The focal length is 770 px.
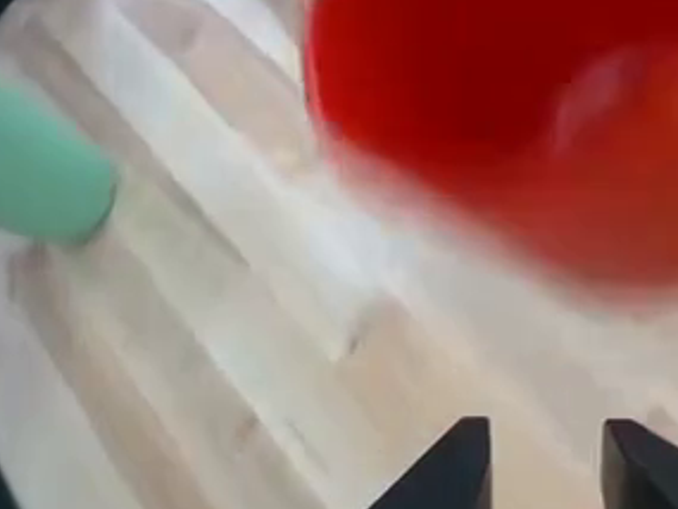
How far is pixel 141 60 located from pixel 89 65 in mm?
48

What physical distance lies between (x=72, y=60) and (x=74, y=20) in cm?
3.4

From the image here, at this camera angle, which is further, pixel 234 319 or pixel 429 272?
pixel 234 319

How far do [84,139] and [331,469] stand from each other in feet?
0.858

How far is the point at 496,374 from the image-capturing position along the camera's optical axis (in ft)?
1.036

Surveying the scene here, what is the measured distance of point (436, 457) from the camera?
0.088m

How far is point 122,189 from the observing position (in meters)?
0.496

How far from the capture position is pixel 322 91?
15.3 centimetres

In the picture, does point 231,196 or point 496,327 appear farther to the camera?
point 231,196

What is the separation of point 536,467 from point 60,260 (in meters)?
0.329

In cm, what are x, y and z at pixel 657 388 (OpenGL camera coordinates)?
(12.0, -5.0, -27.5)

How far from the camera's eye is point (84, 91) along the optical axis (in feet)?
1.803

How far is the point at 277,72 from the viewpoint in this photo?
0.457 m

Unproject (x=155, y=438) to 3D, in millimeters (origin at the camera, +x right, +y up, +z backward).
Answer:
(-90, -94, -411)

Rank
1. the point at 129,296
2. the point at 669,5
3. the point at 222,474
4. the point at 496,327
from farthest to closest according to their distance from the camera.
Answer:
the point at 129,296 → the point at 222,474 → the point at 496,327 → the point at 669,5

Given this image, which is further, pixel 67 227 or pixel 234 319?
pixel 67 227

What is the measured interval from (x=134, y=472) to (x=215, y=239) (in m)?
0.127

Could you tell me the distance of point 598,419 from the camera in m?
0.284

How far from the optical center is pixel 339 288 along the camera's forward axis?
14.95 inches

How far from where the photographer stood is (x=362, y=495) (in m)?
0.331

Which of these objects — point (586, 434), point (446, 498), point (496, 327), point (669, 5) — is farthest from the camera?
point (496, 327)

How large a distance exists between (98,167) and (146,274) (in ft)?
0.248

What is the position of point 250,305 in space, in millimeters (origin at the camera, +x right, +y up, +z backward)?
(-42, -27, -408)
